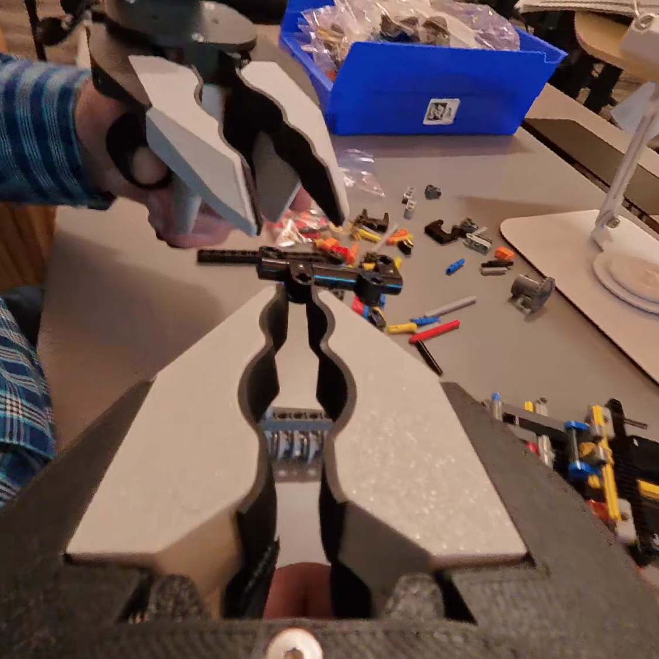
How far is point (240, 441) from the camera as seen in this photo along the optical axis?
0.079 meters

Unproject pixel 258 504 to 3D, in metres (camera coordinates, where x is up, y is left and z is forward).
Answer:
(-0.026, 0.011, 0.070)

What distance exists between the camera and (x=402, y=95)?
54.4cm

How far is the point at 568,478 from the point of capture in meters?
0.269

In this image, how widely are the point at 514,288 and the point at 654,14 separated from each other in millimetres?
199

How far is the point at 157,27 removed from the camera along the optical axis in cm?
20.6

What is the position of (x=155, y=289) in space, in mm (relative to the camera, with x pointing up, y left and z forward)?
(29, 126, 327)

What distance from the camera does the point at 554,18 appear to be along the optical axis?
2.246 meters

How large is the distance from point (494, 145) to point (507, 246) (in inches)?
9.27

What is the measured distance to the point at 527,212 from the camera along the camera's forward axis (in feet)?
1.651

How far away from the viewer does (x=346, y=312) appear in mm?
118

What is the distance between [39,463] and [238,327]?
5.02 inches

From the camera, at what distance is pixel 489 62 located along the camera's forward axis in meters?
0.549

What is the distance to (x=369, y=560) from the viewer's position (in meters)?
0.071

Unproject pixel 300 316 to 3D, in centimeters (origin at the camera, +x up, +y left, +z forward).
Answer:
(1.0, 2.2, 33.4)

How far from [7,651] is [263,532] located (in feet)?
0.117
